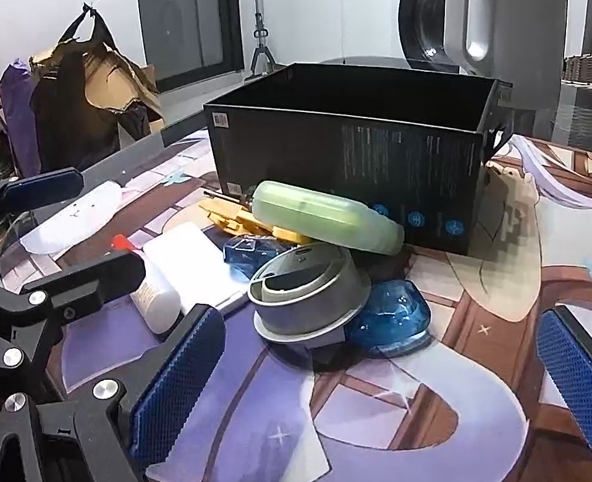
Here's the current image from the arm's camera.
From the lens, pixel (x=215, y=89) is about 224.2 centimetres away.
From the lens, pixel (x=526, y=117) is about 35.5 centimetres away.
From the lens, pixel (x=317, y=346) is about 16.7 centimetres away.
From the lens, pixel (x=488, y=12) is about 33.4 centimetres away.
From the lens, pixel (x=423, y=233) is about 20.2 centimetres away.
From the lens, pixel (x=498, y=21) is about 33.7 centimetres away.
